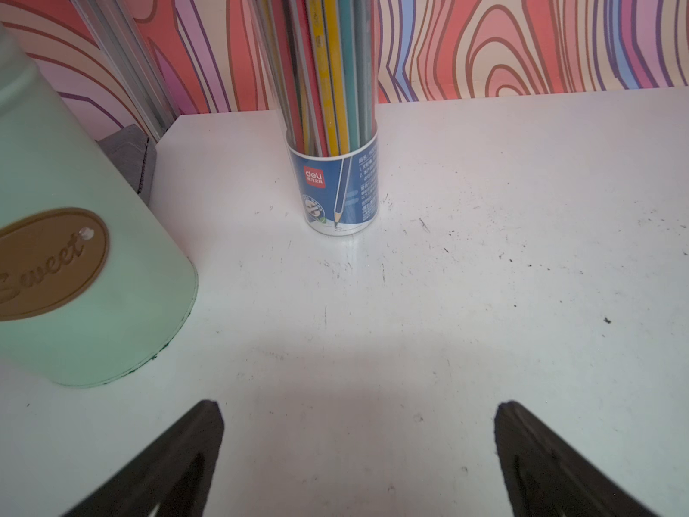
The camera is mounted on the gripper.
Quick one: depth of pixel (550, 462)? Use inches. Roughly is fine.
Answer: Around 3 in
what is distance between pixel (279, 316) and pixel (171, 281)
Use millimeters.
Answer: Around 70 mm
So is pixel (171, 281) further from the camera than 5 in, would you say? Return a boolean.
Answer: True
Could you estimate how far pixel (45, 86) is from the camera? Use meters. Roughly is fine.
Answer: Around 0.13 m
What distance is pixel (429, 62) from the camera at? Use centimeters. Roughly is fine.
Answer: Around 36 cm
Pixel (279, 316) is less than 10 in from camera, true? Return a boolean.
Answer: True
